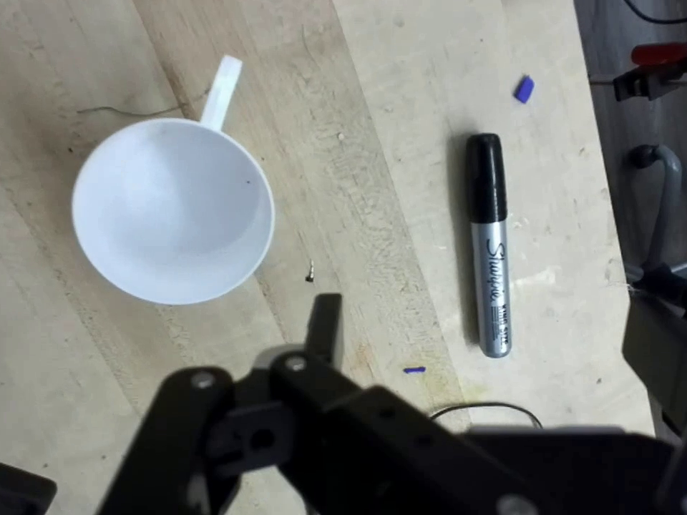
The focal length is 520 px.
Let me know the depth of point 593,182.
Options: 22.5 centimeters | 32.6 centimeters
32.6 centimeters
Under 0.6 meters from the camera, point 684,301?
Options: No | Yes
No
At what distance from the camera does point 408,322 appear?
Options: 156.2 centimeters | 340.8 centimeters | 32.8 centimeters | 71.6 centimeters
32.8 centimeters
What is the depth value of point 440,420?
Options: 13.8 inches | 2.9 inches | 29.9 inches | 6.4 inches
13.8 inches
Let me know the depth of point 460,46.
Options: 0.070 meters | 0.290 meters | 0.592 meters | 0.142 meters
0.290 meters
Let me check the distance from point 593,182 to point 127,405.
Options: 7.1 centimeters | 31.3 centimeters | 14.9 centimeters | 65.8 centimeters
31.3 centimeters
